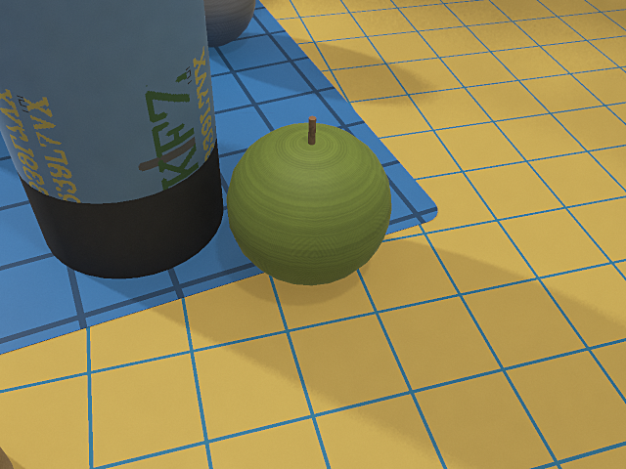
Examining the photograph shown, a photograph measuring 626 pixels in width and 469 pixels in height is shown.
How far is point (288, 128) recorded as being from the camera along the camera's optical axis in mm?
216

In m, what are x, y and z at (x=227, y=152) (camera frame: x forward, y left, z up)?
(0.293, 0.042, 0.040)

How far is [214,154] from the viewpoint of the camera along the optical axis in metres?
0.23

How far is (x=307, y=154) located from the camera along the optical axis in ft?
0.66

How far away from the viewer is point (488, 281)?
0.788 ft

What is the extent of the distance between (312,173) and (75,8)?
0.08 meters

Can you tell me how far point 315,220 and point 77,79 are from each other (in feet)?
0.27

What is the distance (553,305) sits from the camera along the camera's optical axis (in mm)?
233

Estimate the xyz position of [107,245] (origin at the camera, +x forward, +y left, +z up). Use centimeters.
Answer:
(22.1, 7.6, -0.4)

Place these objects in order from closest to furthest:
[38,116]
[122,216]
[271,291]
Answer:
1. [38,116]
2. [122,216]
3. [271,291]

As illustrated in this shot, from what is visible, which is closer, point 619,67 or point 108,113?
point 108,113

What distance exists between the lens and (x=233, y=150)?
0.965 ft

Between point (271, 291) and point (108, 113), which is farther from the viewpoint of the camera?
point (271, 291)

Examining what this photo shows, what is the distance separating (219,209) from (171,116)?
2.49 inches

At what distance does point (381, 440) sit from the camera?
0.628 feet

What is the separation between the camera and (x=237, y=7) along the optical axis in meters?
0.33

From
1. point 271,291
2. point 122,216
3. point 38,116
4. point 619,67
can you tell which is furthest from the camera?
point 619,67

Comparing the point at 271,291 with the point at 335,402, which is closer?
the point at 335,402

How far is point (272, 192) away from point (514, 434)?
11.2 cm

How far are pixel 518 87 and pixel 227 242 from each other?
202 millimetres

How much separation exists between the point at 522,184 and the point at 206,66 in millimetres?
160

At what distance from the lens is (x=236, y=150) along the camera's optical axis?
11.59 inches

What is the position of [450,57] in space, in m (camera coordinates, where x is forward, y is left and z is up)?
(0.368, -0.084, 0.109)
